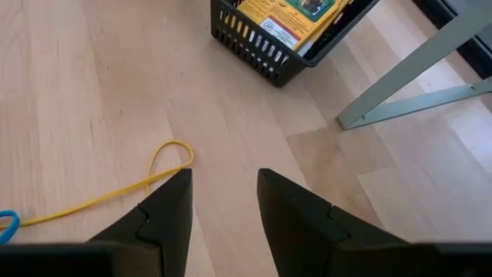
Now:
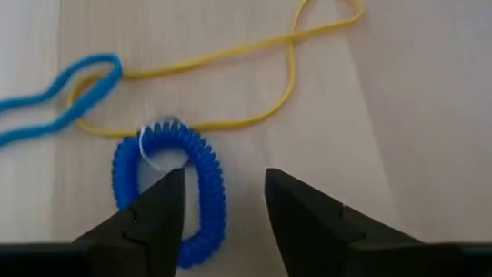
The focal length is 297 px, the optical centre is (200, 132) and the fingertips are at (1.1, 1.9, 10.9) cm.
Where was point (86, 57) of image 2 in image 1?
out of view
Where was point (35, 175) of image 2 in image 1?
out of view
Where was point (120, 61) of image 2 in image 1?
[17, 215]
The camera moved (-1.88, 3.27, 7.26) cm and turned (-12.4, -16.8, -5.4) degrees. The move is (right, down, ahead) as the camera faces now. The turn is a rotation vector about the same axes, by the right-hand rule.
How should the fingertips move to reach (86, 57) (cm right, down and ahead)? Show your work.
In image 1: out of view, so can't triangulate
Depth ≈ 13.7 cm
Right of the camera = (x − centre x) × depth / focal length = (86 − 200) × 13.7 / 297 = -5.3 cm
Down from the camera = (y − centre y) × depth / focal length = (57 − 132) × 13.7 / 297 = -3.5 cm
From the fingertips = (right, down, depth) − fingertips = (-5.3, -3.5, 13.7) − (1.1, 1.9, 10.9) = (-6.4, -5.4, 2.8) cm
Between the fingers? no
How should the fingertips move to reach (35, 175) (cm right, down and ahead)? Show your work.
In image 1: out of view, so can't triangulate
Depth ≈ 12.9 cm
Right of the camera = (x − centre x) × depth / focal length = (35 − 200) × 12.9 / 297 = -7.2 cm
Down from the camera = (y − centre y) × depth / focal length = (175 − 132) × 12.9 / 297 = 1.9 cm
From the fingertips = (right, down, depth) − fingertips = (-7.2, 1.9, 12.9) − (1.1, 1.9, 10.9) = (-8.3, 0.0, 2.0) cm
Between the fingers? no
